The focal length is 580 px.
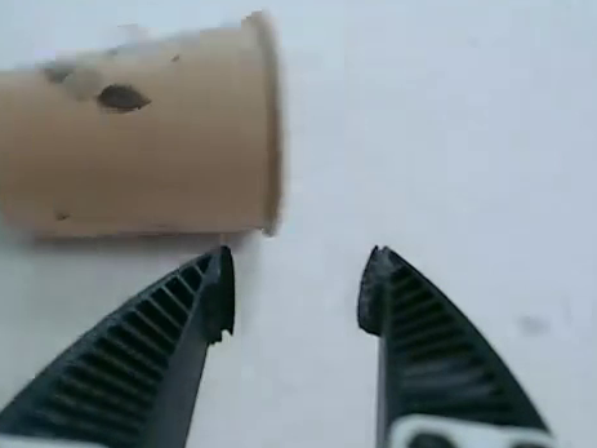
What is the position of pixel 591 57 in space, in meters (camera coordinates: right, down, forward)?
(0.156, -0.089, 0.321)

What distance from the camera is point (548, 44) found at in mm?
321

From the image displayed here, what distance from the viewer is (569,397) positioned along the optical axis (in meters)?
0.218

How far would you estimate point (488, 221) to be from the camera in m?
0.251

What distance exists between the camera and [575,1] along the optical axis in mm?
346

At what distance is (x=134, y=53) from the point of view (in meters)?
0.171

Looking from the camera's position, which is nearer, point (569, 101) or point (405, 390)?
point (405, 390)

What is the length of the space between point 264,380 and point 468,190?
0.400ft

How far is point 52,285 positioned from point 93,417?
0.421 ft

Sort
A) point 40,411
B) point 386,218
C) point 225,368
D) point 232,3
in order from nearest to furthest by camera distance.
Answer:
1. point 40,411
2. point 225,368
3. point 386,218
4. point 232,3

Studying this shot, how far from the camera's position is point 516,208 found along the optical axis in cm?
25.7

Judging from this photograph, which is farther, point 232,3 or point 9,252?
point 232,3

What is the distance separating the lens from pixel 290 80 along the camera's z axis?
0.894 feet

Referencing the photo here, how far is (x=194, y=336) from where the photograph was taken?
11.4cm

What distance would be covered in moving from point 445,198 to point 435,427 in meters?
0.179

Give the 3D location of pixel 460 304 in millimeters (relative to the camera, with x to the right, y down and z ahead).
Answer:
(61, 30, 228)

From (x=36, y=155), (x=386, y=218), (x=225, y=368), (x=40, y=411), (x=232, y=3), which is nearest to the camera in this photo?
(x=40, y=411)

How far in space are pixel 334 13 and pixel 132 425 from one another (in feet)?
0.859

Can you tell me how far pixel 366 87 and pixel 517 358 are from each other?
135 mm

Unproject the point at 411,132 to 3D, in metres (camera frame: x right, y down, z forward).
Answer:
(0.052, -0.042, 0.269)

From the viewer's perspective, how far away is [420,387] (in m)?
0.095

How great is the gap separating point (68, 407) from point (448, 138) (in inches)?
8.69
